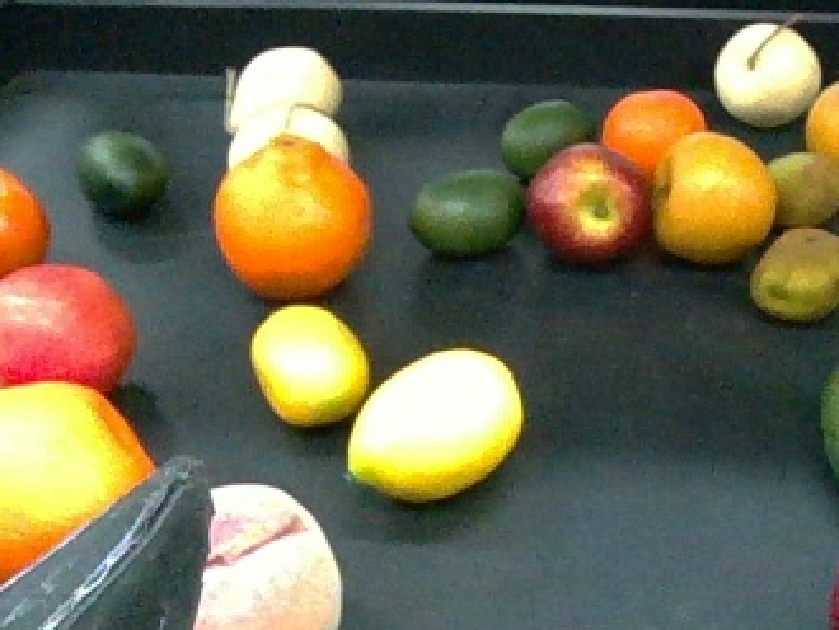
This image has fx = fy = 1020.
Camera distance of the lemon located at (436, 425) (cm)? 48.7 centimeters
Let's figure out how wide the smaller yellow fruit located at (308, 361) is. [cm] 5.9 centimeters
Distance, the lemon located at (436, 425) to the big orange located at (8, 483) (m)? 0.183 meters
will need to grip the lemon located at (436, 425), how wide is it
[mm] 68 millimeters
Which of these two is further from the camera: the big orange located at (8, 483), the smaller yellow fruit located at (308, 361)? The smaller yellow fruit
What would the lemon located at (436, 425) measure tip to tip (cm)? 9.5 centimeters
